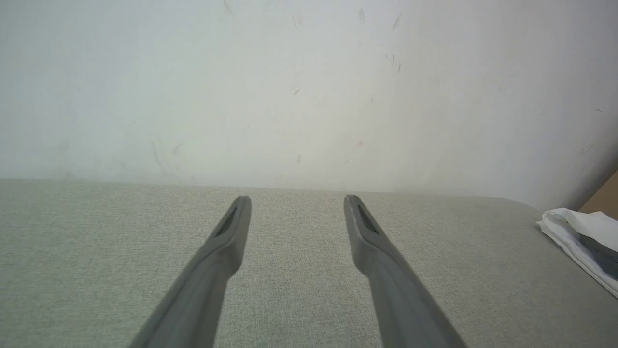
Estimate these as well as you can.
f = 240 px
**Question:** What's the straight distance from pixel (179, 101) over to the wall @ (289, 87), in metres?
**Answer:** 0.185

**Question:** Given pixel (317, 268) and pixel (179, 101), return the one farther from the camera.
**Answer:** pixel (179, 101)

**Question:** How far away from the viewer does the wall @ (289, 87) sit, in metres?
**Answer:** 0.412

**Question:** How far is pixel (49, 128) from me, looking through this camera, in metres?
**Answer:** 0.368

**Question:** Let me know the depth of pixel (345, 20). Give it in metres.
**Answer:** 0.373

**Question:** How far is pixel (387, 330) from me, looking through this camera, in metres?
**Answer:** 0.060

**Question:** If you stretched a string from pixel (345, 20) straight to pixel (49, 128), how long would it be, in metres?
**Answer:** 0.513

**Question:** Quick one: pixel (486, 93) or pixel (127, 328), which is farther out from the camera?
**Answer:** pixel (486, 93)

